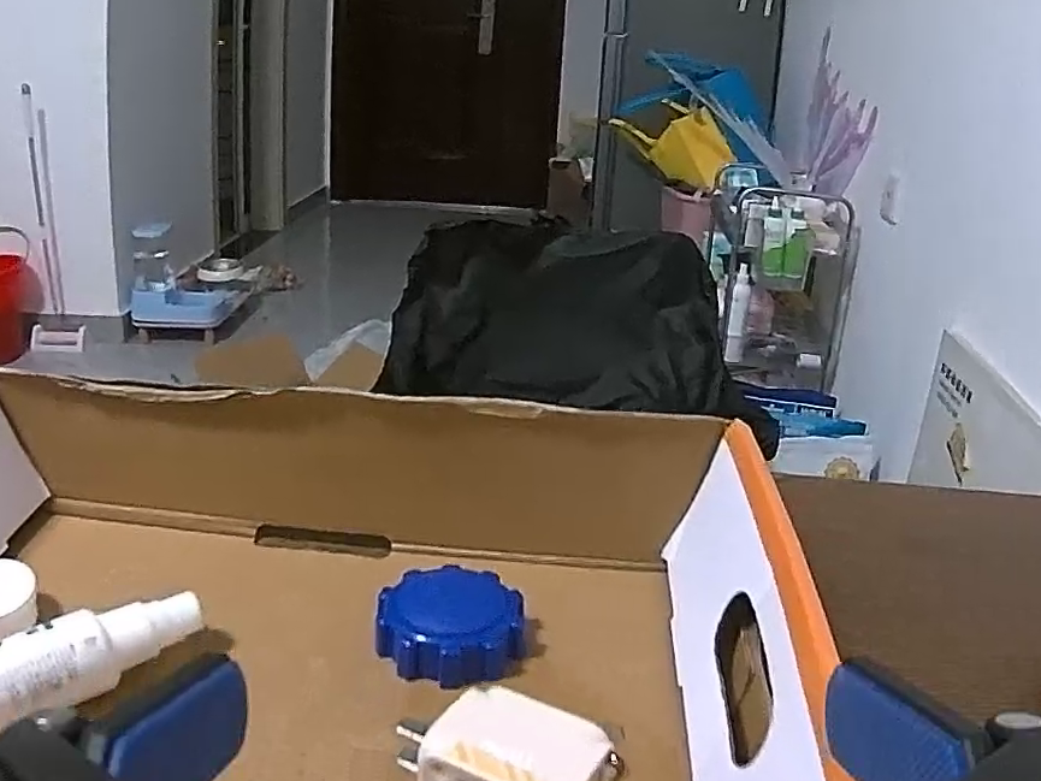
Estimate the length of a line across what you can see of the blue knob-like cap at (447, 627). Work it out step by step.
Real size ≈ 5.1 cm
Edges: (376, 627), (525, 627)
Size in the image = 525 − 376 = 149 px
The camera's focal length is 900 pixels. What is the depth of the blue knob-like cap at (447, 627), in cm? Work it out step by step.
Depth = focal length × real size ÷ size in the image = 900 × 5.1 ÷ 149 = 30.8 cm
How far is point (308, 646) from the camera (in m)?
0.31
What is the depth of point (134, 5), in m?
2.29
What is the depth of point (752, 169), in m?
2.03
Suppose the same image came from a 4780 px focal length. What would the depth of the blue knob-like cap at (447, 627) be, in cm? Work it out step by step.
Depth = focal length × real size ÷ size in the image = 4780 × 5.1 ÷ 149 = 163.6 cm
